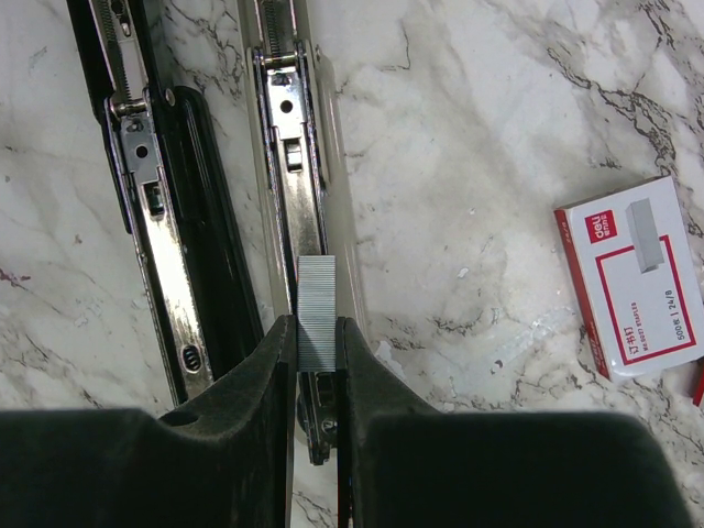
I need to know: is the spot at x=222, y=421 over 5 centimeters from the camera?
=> yes
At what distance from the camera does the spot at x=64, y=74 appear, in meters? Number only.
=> 0.178
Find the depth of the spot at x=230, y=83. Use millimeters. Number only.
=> 178
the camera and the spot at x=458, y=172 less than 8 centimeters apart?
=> no
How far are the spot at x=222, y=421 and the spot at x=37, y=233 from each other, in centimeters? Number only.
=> 16.1
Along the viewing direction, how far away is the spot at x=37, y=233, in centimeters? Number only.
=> 18.6
